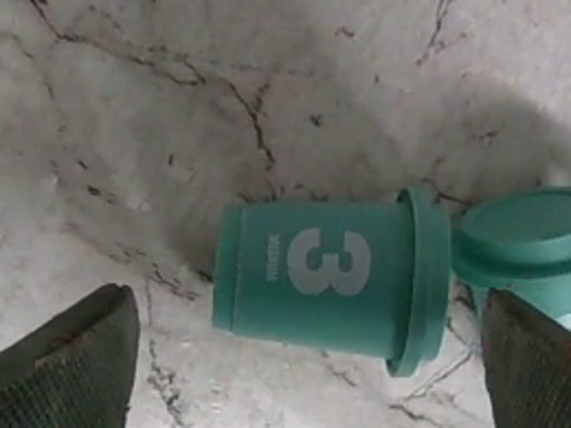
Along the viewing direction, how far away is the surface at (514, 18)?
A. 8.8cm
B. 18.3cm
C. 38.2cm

B.

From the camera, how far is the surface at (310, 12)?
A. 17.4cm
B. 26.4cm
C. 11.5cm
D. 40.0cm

A.

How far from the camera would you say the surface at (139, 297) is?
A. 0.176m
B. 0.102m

A.

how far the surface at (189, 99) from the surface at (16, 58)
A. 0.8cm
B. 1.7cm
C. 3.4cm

C.

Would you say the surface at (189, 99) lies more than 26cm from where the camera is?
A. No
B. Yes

A.

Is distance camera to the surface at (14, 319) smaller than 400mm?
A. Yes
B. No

A.

